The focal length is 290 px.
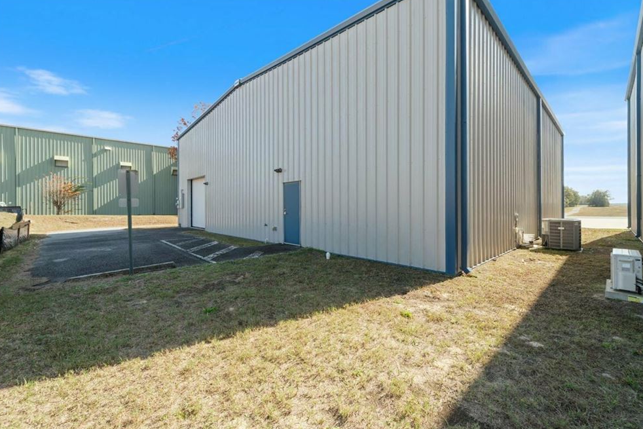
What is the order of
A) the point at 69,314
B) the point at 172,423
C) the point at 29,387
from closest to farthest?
1. the point at 172,423
2. the point at 29,387
3. the point at 69,314

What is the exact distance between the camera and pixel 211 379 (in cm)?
250

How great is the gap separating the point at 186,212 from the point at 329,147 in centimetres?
1354

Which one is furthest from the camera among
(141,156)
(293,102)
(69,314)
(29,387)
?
(141,156)

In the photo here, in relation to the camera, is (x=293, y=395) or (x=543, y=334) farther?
(x=543, y=334)

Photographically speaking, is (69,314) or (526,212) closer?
(69,314)

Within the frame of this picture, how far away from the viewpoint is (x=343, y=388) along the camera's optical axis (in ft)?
7.74

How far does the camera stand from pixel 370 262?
6.90 m

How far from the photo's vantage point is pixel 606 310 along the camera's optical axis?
3849 millimetres

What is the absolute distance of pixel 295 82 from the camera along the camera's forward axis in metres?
9.28

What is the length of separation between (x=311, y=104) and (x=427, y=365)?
7.71 meters

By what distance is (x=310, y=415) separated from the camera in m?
2.07

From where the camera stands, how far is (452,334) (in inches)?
129

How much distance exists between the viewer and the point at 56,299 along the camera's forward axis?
467 centimetres

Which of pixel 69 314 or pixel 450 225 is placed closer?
pixel 69 314

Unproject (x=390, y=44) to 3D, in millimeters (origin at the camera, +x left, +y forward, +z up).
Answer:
(-1581, 6622, 3871)

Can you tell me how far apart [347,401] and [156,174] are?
98.8ft

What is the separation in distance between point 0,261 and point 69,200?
61.4 ft

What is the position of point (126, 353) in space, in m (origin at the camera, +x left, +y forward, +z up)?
(1.99, 3.00, -1.42)

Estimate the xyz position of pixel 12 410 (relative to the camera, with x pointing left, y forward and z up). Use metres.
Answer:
(2.33, 2.23, -1.48)

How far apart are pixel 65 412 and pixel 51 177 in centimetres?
2747

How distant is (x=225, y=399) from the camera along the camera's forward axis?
225 cm

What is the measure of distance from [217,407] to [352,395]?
3.34 feet
